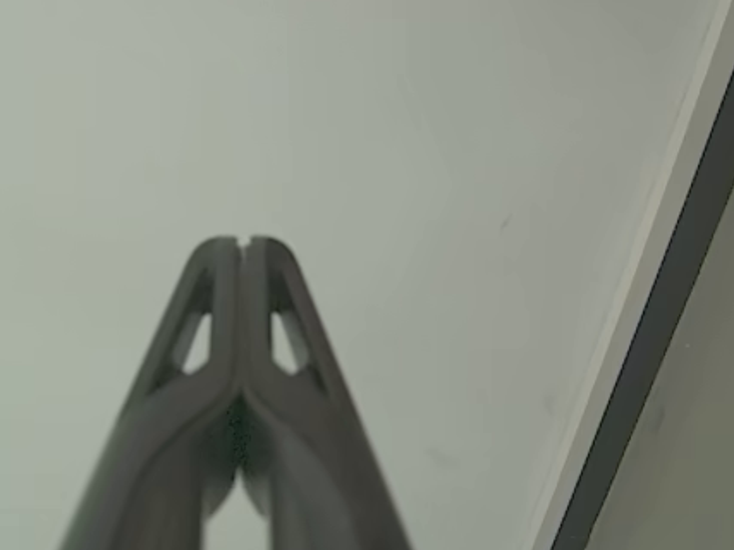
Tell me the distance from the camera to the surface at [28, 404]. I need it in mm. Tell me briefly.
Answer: 778 mm, roughly.
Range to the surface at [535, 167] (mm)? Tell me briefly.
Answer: 744 mm, roughly.
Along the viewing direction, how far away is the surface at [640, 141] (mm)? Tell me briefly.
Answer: 751 mm.
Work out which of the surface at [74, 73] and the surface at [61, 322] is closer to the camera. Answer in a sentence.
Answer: The surface at [74, 73] sits closer.
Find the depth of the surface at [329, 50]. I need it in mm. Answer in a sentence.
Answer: I'd say 648 mm.
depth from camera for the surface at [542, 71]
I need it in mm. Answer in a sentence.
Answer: It's about 695 mm away.
